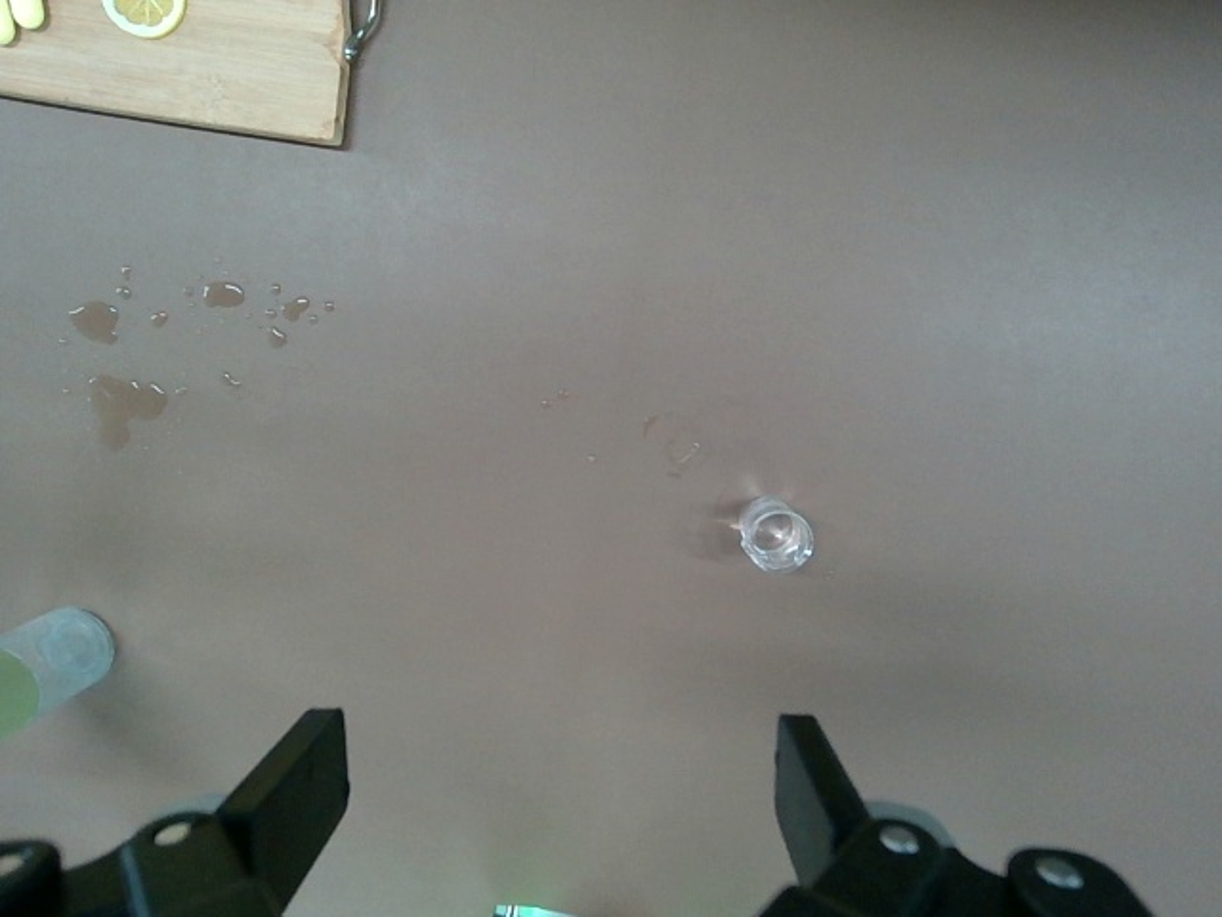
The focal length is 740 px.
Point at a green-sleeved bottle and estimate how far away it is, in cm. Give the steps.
Position in the image: (48, 665)
Opposite edges: (21, 627), (66, 702)
Span in the image = √((66 - 21)² + (702 - 627)²) = 87 px
Actual span ≈ 7.0 cm
Depth = focal length × actual span / span in the image = 740 × 7.0 / 87 = 59.5 cm
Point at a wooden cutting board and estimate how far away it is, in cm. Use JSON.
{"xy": [231, 79], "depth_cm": 54.7}
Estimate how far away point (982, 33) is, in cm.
54.2
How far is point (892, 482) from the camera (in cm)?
59.9
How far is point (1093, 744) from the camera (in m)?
0.629
